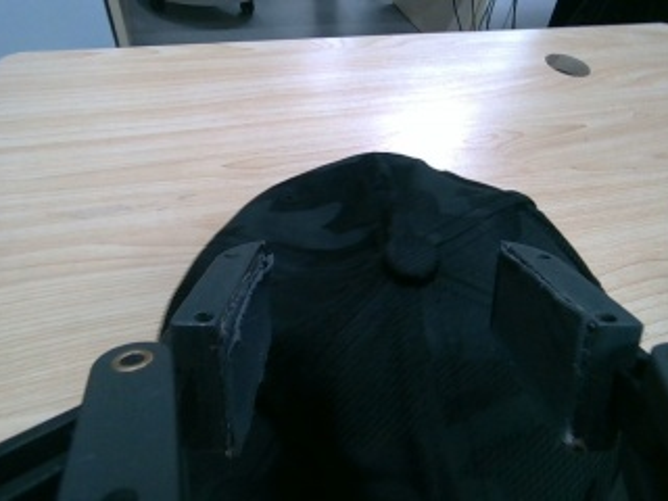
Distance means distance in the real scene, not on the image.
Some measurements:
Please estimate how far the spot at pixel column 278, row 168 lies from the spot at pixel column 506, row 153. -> 18.6 centimetres
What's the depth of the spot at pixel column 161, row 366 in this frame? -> 6.3 centimetres
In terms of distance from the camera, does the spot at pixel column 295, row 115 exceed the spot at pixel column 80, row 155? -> yes
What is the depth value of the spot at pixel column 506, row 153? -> 36.8 centimetres
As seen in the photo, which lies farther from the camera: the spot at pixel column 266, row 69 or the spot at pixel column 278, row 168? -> the spot at pixel column 266, row 69
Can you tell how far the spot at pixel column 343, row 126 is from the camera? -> 36.7 centimetres
